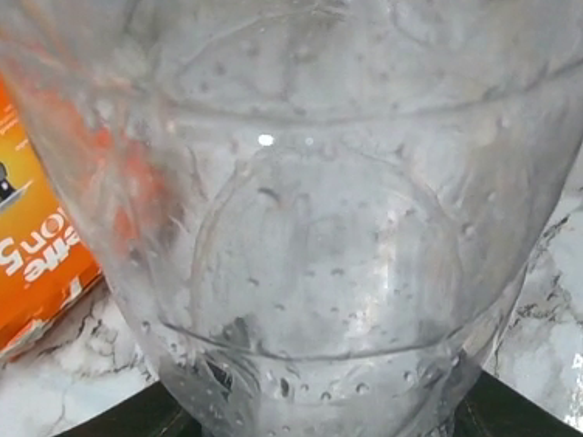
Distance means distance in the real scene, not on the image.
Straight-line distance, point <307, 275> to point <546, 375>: 21 centimeters.
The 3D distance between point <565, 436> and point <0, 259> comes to 25 centimeters.
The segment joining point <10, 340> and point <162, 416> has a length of 19 centimeters.
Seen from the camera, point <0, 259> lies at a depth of 27 centimeters.
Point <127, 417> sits 9 centimeters from the camera.
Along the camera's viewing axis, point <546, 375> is 23 centimeters out.
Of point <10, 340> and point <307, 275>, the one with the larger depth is point <10, 340>.
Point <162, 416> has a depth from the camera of 9 centimeters.
